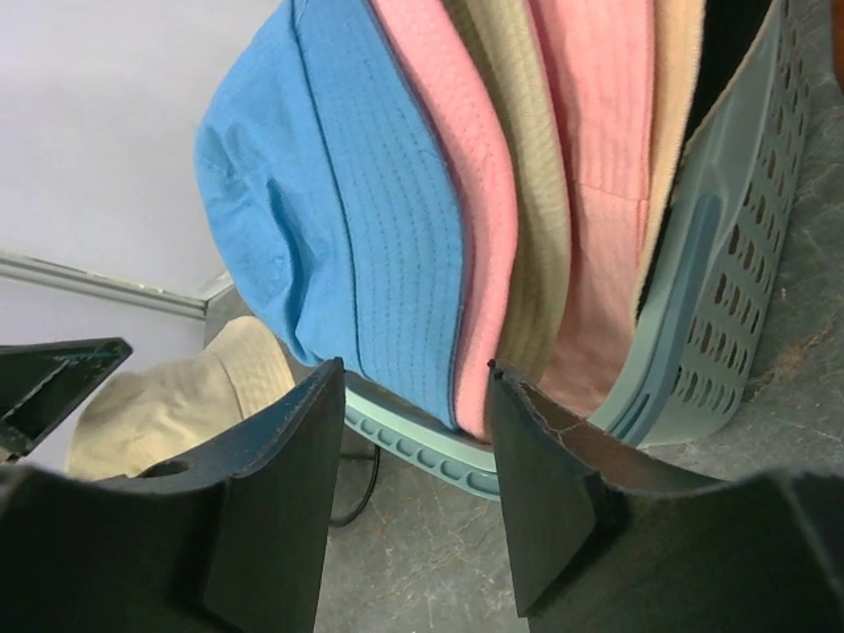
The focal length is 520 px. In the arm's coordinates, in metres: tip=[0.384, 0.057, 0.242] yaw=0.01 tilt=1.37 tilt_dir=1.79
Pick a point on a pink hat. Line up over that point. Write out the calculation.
Pink hat: at (435, 58)
Where the gripper would land: (681, 445)
Offset right in the image ≈ 0.022 m (as if seen from straight overhead; perspective puts the point's pixel left of the landing spot)
Offset up in the image ≈ 0.100 m
Image right, in the arm's axes = (cos(yaw), sin(yaw)) = (cos(0.01), sin(0.01)) = (1.000, 0.010)
Image up, in the arm's axes = (-sin(yaw), cos(yaw)) = (-0.010, 1.000)
Move = offset right × image right + offset up × image up = 0.022 × (1.000, 0.010) + 0.100 × (-0.010, 1.000) = (0.021, 0.100) m
Target = tip + move = (0.384, 0.057) + (0.021, 0.100) = (0.405, 0.157) m
Distance to move = √(0.021² + 0.100²) = 0.102 m
Already lined up (within 0.02 m)? 0.102 ≥ 0.02, so no
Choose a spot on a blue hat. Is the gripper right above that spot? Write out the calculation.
Blue hat: at (330, 197)
Where the gripper would land: (681, 445)
Offset right in the image ≈ -0.047 m
Offset up in the image ≈ 0.085 m
Image right, in the arm's axes = (cos(yaw), sin(yaw)) = (cos(0.01), sin(0.01)) = (1.000, 0.010)
Image up, in the arm's axes = (-sin(yaw), cos(yaw)) = (-0.010, 1.000)
Move = offset right × image right + offset up × image up = -0.047 × (1.000, 0.010) + 0.085 × (-0.010, 1.000) = (-0.048, 0.085) m
Target = tip + move = (0.384, 0.057) + (-0.048, 0.085) = (0.336, 0.142) m
Distance to move = √((-0.048)² + 0.085²) = 0.098 m
Lined up (within 0.02 m)? 0.098 ≥ 0.02, so no
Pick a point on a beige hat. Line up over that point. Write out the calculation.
Beige hat: at (153, 414)
Where the gripper would land: (681, 445)
Offset right in the image ≈ -0.291 m
Offset up in the image ≈ 0.035 m
Image right, in the arm's axes = (cos(yaw), sin(yaw)) = (cos(0.01), sin(0.01)) = (1.000, 0.010)
Image up, in the arm's axes = (-sin(yaw), cos(yaw)) = (-0.010, 1.000)
Move = offset right × image right + offset up × image up = -0.291 × (1.000, 0.010) + 0.035 × (-0.010, 1.000) = (-0.291, 0.032) m
Target = tip + move = (0.384, 0.057) + (-0.291, 0.032) = (0.093, 0.089) m
Distance to move = √((-0.291)² + 0.032²) = 0.293 m
Already lined up (within 0.02 m)? 0.293 ≥ 0.02, so no
